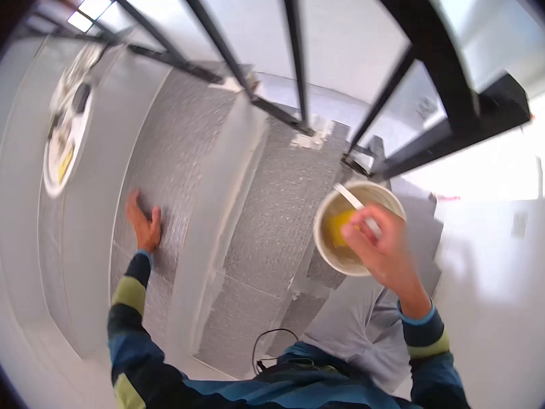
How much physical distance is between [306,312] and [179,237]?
0.65m

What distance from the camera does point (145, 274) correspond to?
1.383 feet

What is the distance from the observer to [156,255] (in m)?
0.48

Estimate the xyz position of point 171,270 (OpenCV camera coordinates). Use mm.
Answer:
(-264, 167, 477)

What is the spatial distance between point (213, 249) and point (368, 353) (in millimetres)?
587

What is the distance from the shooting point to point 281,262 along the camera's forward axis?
2.093 feet

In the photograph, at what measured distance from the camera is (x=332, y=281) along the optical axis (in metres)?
0.81

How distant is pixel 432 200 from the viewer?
163.6 cm

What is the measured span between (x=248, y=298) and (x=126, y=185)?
21.14 inches

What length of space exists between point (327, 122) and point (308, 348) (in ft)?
2.21

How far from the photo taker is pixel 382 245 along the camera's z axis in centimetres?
21.2

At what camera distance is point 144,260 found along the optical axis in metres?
0.42

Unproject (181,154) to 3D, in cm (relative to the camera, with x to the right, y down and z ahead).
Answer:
(-22.3, -12.4, 46.8)

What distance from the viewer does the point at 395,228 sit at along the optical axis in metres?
0.21

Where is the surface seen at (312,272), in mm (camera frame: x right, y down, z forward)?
(163, 279, 820)

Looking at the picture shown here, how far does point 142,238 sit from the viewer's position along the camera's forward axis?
1.463 ft

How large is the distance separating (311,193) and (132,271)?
545 millimetres

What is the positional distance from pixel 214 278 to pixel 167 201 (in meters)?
0.34
